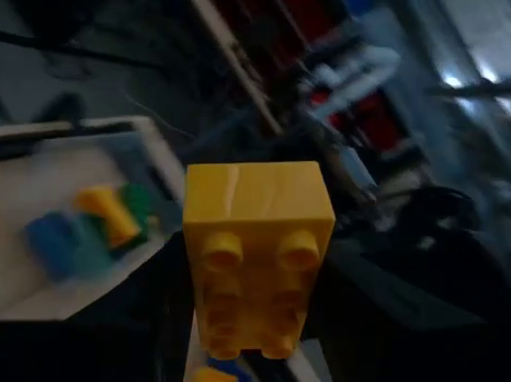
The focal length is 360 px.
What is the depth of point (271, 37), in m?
3.313
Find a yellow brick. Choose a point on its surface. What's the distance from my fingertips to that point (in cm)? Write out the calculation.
Where the fingertips would meet: pixel (252, 252), depth ≈ 11.0 cm
Yellow brick: pixel (257, 210), depth ≈ 7.6 cm
Forward = object depth - fingertip depth = 7.6 - 11.0 = -3.4 cm
Right of the fingertips ≈ -0.2 cm
Down from the fingertips ≈ -1.5 cm
Distance = √(forward² + right² + down²) = √((-3.4)² + (-0.2)² + (-1.5)²) = 3.7 cm
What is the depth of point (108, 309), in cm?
6.1
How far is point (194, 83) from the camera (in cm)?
360.8
